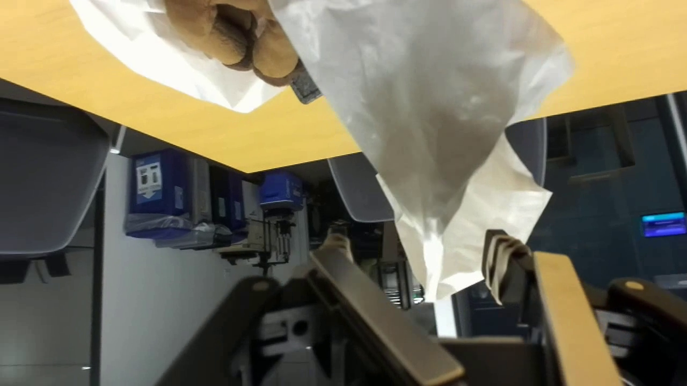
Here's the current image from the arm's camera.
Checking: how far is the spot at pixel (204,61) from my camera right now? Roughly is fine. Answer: around 33 centimetres
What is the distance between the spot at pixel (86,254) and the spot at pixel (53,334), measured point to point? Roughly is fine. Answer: around 66 centimetres
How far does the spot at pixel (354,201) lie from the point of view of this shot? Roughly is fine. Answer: around 99 centimetres
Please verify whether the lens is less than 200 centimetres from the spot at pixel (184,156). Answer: no
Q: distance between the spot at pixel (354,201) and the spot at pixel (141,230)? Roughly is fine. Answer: around 289 centimetres
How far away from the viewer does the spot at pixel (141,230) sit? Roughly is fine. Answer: around 329 centimetres
